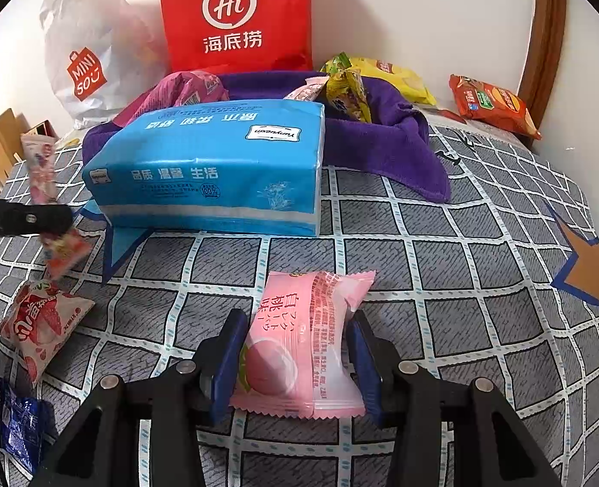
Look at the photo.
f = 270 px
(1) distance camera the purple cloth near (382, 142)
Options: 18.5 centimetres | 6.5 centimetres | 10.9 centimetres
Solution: 18.5 centimetres
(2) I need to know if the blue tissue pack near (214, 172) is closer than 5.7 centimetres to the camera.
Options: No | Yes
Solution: No
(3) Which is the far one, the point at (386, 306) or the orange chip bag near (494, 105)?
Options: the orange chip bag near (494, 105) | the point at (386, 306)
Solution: the orange chip bag near (494, 105)
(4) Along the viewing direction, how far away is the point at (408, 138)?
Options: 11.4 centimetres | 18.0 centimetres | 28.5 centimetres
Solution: 18.0 centimetres
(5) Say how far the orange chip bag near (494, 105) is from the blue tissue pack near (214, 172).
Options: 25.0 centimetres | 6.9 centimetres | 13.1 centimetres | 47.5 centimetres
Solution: 47.5 centimetres
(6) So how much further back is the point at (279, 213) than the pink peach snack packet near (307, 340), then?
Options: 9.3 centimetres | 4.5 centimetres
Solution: 4.5 centimetres
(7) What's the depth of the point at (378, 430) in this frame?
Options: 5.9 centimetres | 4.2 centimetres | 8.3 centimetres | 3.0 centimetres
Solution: 8.3 centimetres
